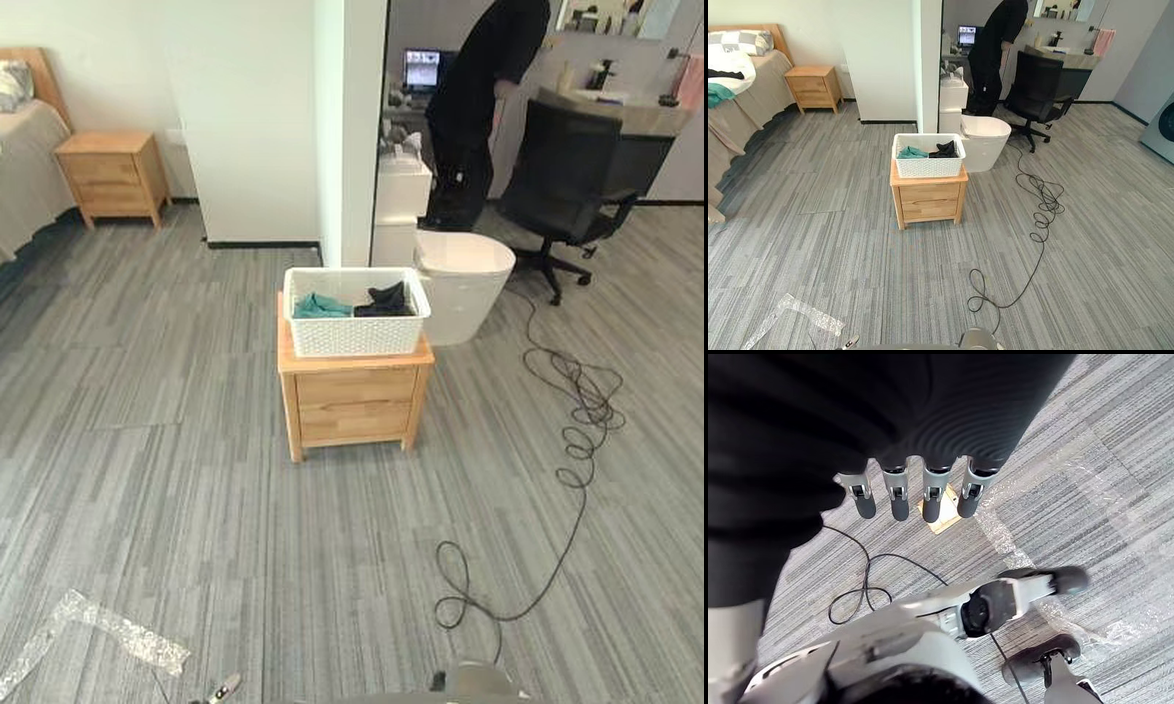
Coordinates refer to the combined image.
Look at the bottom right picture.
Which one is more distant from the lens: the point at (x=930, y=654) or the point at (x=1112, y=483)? The point at (x=1112, y=483).
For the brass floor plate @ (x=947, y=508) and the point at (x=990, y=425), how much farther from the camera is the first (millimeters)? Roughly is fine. About 564 mm.
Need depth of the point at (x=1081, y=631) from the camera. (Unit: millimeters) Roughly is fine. About 547 mm.
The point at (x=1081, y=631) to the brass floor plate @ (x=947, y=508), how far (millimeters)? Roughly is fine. About 464 mm.
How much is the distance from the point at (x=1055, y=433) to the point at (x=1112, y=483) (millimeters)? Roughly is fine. About 187 mm.
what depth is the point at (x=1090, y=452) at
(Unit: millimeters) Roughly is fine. About 550 mm.
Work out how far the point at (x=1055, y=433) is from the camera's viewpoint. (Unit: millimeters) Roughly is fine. About 569 mm.
